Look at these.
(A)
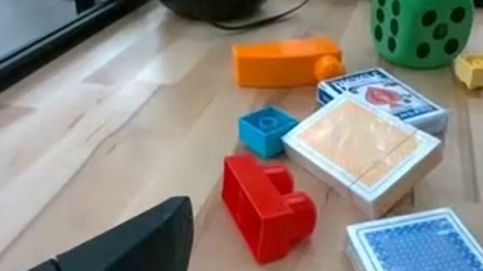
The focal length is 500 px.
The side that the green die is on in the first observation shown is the right.
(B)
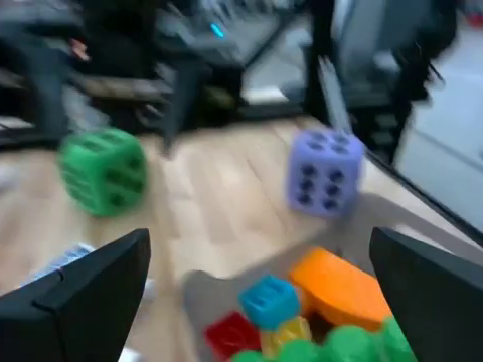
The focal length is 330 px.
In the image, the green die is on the left.
